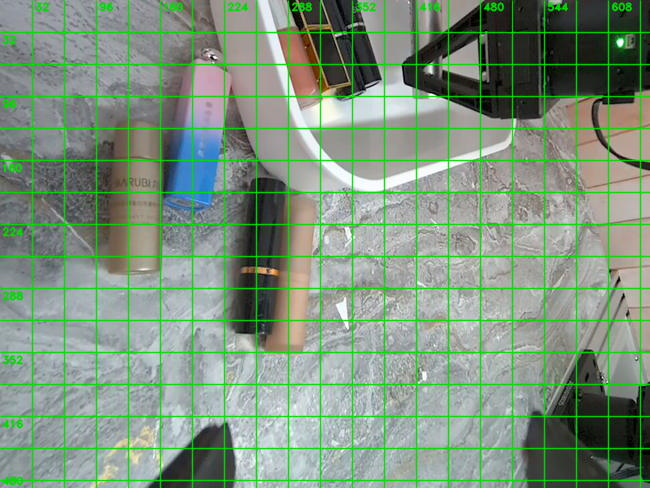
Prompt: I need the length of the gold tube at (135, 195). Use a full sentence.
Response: Lengthwise, the gold tube at (135, 195) comes in at around 6.3 centimeters.

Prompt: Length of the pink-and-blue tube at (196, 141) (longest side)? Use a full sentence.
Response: In the real world, the longest dimension of the pink-and-blue tube at (196, 141) is about 8.0 centimeters.

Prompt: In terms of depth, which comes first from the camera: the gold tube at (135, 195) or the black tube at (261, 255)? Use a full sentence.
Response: In the comparison between the gold tube at (135, 195) and the black tube at (261, 255), the closer to the camera is the gold tube.

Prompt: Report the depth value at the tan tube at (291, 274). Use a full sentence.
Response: Looking through the camera, the tan tube at (291, 274) is about 22.3 centimeters away.

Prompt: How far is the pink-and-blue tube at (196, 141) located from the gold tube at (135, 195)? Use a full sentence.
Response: The distance from the pink-and-blue tube at (196, 141) to the gold tube at (135, 195) is 3.7 centimeters.

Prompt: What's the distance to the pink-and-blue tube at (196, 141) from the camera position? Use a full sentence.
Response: From the viewpoint of this photo, the pink-and-blue tube at (196, 141) is 19.6 centimeters away.

